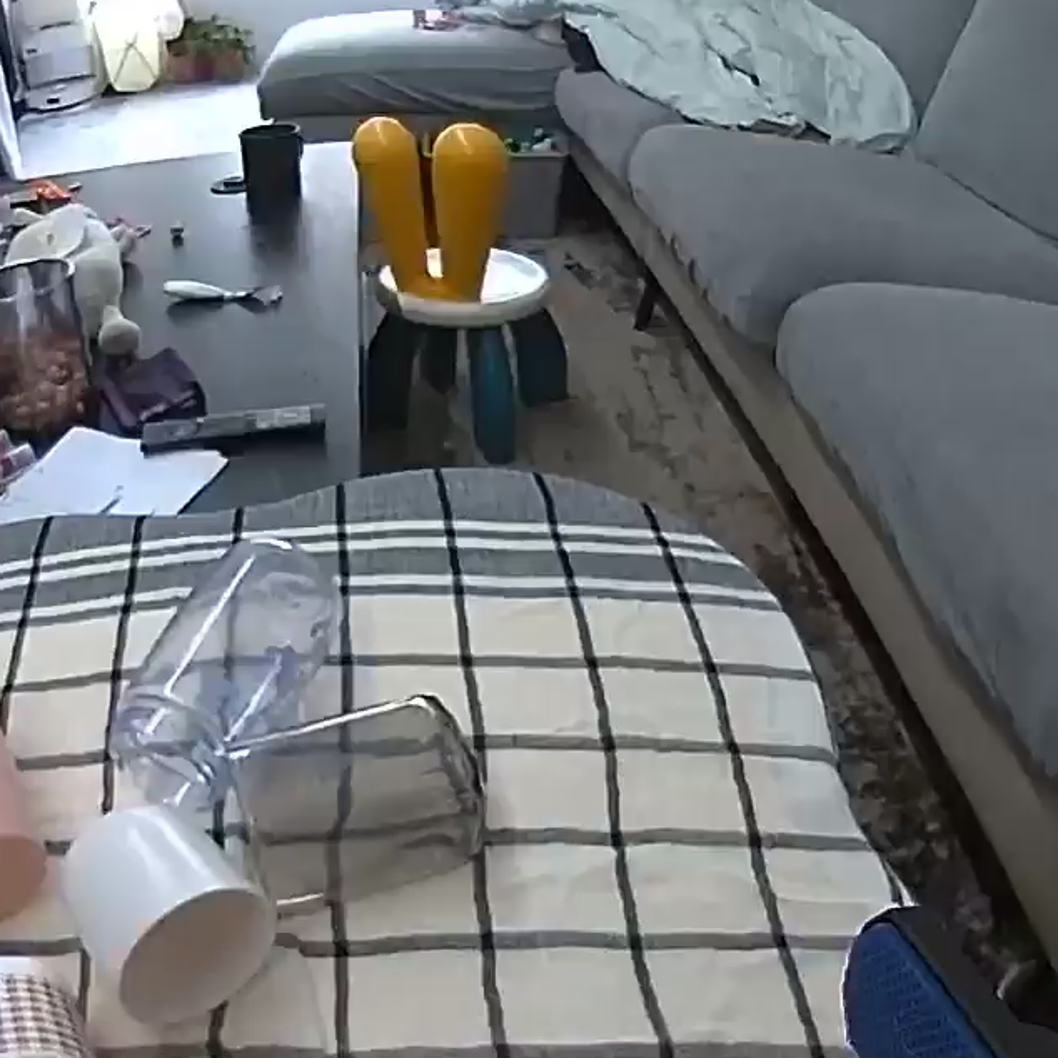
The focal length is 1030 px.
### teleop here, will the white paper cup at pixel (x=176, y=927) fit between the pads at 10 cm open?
Yes.

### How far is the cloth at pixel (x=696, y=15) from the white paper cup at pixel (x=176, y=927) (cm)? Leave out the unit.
228.7

